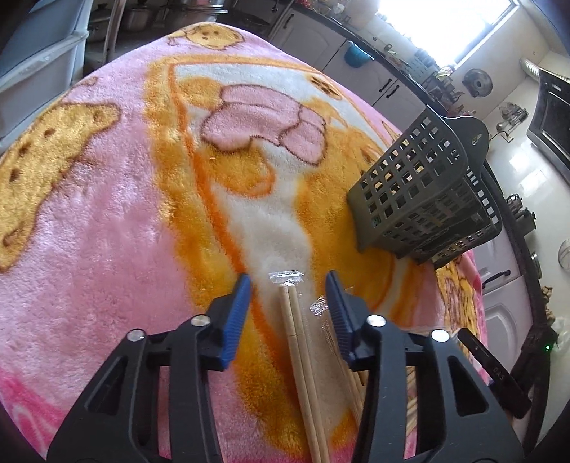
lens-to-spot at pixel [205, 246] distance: 12.0 cm
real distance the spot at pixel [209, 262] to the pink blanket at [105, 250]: 6.0 cm
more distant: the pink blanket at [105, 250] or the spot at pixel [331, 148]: the spot at pixel [331, 148]
